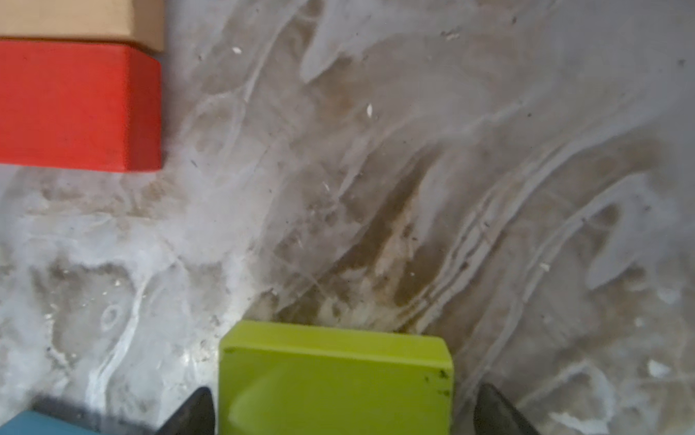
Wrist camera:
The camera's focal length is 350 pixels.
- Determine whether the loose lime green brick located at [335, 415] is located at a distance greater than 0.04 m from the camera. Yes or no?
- Yes.
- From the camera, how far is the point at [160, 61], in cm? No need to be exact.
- 10 cm.
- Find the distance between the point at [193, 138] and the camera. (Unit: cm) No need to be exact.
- 10 cm.
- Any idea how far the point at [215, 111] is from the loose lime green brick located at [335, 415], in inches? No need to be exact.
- 3 in.
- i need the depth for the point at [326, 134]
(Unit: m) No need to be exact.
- 0.10 m.
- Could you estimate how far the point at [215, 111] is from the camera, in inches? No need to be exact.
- 4 in.
